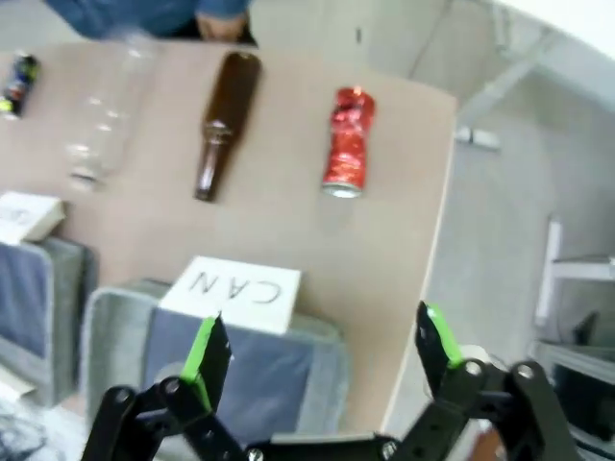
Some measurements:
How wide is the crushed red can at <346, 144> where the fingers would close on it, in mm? 43 millimetres
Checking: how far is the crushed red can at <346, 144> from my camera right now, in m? 0.392 metres
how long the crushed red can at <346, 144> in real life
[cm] 13.5 centimetres
